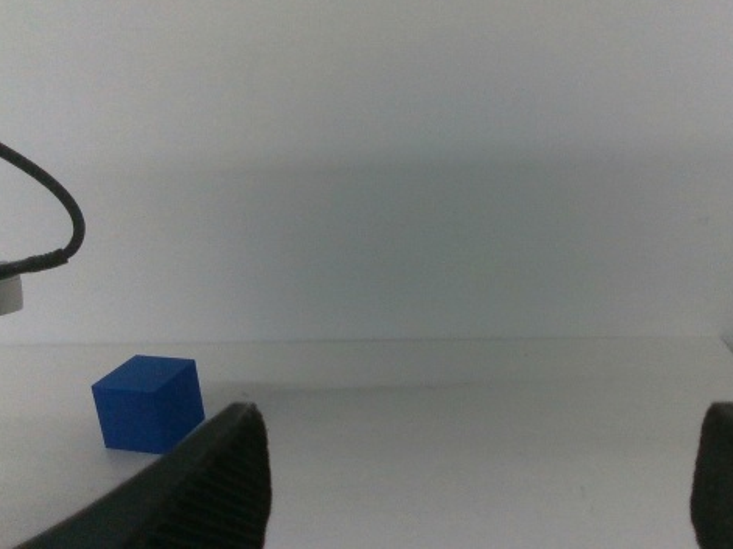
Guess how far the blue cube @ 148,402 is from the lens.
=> Maybe 483 mm.
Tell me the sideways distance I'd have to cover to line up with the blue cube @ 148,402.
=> Should be 208 mm left.
